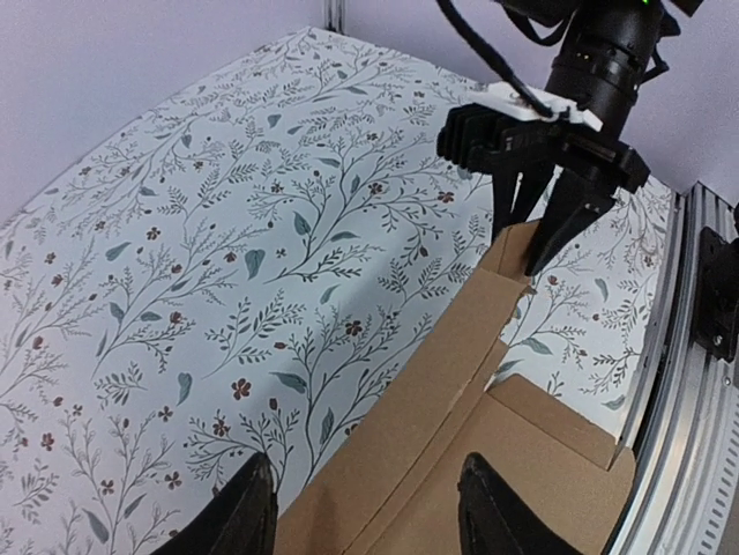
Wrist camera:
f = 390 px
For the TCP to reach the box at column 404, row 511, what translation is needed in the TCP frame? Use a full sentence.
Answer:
In the tool frame, the box is offset from the fingertips by 2.7 centimetres to the right, 17.0 centimetres down and 8.8 centimetres forward.
